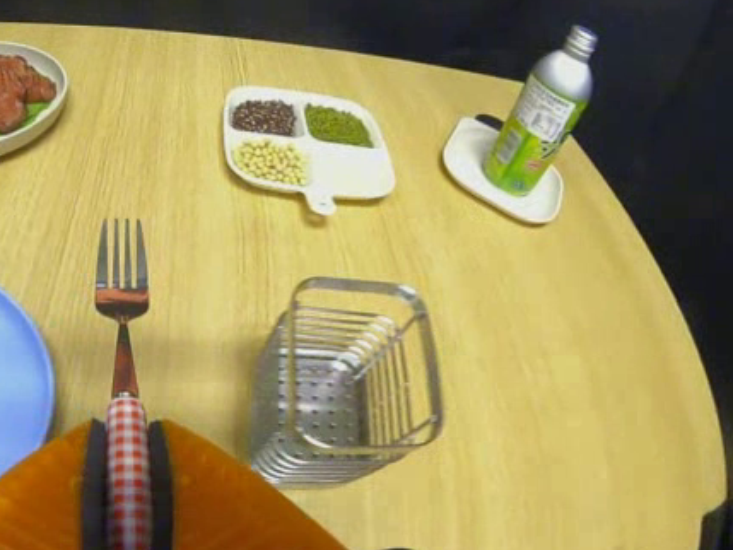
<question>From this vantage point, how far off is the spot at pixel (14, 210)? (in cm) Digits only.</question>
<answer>35.9</answer>
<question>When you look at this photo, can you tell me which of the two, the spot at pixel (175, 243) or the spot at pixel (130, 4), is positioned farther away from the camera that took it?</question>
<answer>spot at pixel (130, 4)</answer>
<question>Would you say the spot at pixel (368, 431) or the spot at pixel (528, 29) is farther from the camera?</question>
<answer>spot at pixel (528, 29)</answer>
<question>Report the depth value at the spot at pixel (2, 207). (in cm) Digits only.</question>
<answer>35.7</answer>
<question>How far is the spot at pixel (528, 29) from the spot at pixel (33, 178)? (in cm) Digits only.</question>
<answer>75.7</answer>
